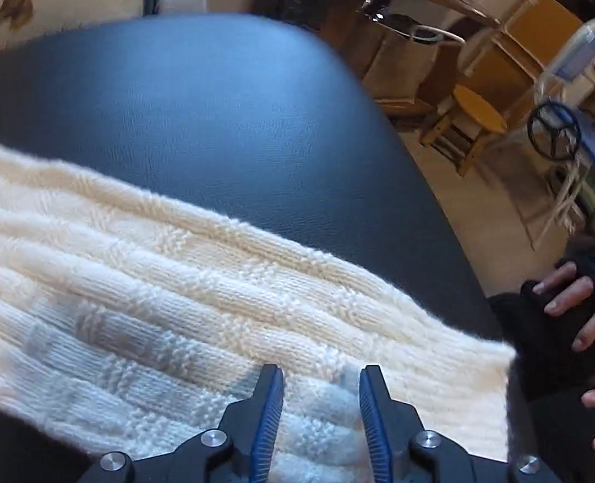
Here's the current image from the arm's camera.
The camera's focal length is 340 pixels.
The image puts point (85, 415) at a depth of 78 mm.
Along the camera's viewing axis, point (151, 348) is 93 mm out.
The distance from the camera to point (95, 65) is 172 mm.
